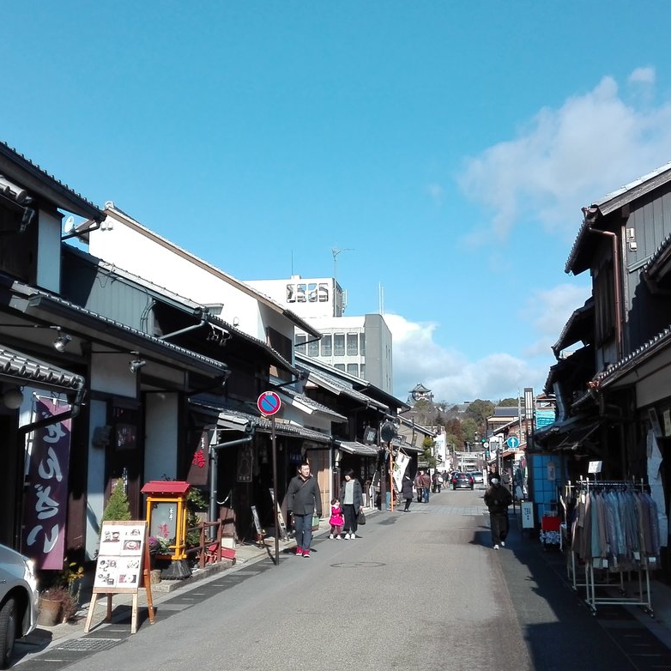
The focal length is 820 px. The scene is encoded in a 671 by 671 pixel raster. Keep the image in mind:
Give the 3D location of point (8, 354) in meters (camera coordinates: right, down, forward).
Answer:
(-3.21, 0.19, 8.01)

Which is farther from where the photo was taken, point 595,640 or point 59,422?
point 59,422

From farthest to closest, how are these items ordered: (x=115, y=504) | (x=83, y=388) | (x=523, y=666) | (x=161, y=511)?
(x=161, y=511) → (x=115, y=504) → (x=83, y=388) → (x=523, y=666)

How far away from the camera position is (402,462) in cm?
4137

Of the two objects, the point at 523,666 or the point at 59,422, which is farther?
the point at 59,422

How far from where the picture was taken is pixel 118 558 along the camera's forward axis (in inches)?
385

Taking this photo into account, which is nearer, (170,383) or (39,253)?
(39,253)

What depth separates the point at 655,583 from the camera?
12948 millimetres

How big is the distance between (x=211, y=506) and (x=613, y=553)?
799 centimetres

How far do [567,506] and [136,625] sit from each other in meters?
7.29

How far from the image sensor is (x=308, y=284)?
3064 inches

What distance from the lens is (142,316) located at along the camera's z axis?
1682 centimetres

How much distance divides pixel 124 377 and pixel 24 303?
3.61 meters

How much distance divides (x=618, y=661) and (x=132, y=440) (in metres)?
8.15

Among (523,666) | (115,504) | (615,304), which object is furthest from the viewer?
(615,304)

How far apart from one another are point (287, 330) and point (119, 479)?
1611cm

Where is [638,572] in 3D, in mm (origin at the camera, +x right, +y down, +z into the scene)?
(4059, 3175, 10918)

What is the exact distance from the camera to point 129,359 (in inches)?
512

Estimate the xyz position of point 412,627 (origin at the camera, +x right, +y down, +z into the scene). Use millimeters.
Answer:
(889, 3384, 9452)

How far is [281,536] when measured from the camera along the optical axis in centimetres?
2144

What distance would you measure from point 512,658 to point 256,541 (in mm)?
12834

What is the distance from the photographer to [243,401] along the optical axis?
70.6ft

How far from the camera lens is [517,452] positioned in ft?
132
